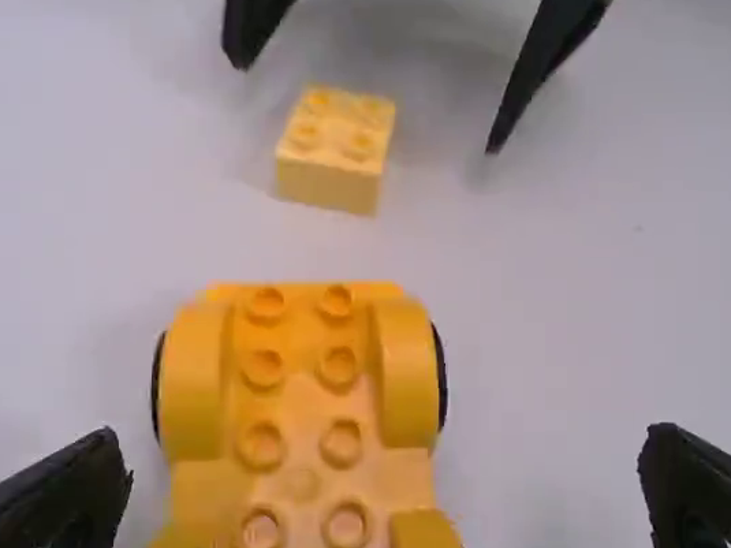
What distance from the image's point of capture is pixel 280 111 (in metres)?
0.197

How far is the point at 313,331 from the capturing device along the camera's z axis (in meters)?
0.123

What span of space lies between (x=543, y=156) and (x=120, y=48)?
170 millimetres

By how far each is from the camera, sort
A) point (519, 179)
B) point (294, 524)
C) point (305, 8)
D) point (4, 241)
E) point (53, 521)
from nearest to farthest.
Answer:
point (53, 521)
point (294, 524)
point (4, 241)
point (519, 179)
point (305, 8)

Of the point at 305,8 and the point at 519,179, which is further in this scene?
the point at 305,8

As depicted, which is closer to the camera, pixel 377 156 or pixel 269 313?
pixel 269 313

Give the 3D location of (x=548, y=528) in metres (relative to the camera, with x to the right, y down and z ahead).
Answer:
(0.043, 0.059, 0.124)

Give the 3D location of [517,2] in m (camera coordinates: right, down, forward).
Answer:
(0.075, -0.134, 0.256)

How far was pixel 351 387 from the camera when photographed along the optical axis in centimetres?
11.5

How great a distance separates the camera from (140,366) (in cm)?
13.8

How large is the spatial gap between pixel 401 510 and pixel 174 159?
13.4 centimetres

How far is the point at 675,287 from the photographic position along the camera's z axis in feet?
0.545

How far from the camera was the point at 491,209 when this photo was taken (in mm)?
178

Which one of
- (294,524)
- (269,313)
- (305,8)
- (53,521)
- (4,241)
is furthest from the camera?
(305,8)

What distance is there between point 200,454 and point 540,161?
152 millimetres

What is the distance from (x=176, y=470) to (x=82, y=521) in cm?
2.1

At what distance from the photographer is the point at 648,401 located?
144 mm

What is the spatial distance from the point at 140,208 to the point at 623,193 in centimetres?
16.4

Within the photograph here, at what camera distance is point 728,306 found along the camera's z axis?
0.164 metres

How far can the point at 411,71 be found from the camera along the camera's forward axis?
21.7 cm

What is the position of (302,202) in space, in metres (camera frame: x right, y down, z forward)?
(-0.020, -0.023, 0.173)

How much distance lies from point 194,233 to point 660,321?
0.144 meters
